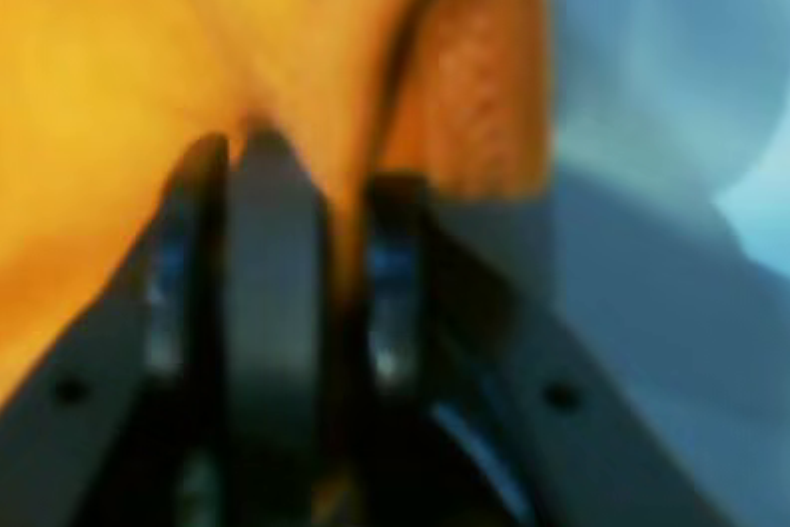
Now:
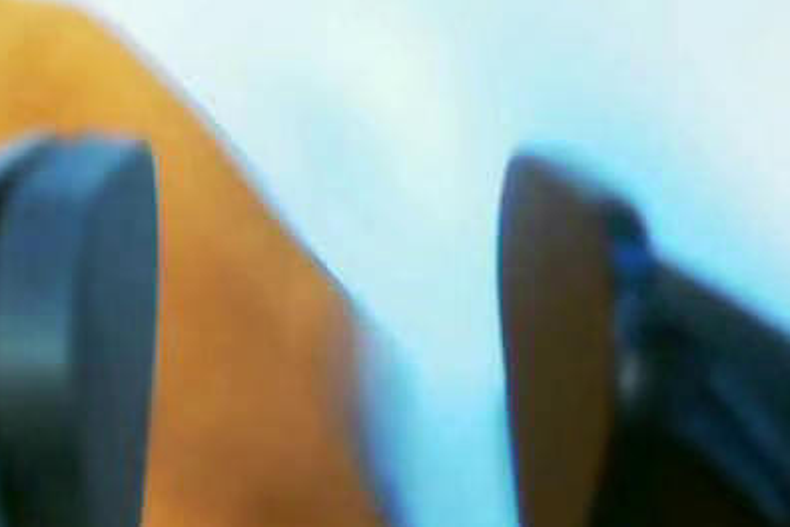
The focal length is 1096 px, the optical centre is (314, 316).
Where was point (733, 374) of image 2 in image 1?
on the gripper
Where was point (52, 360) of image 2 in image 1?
moved
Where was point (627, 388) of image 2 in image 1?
on the gripper
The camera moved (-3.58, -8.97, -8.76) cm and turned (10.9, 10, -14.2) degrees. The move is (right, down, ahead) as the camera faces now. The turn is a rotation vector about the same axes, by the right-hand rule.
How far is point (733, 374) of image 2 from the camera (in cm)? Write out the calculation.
Same point in image 1: it moves with the camera, so can't triangulate
Depth ≈ 7.9 cm
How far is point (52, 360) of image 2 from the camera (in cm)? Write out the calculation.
Same point in image 1: it moved, so can't triangulate
Depth ≈ 8.5 cm
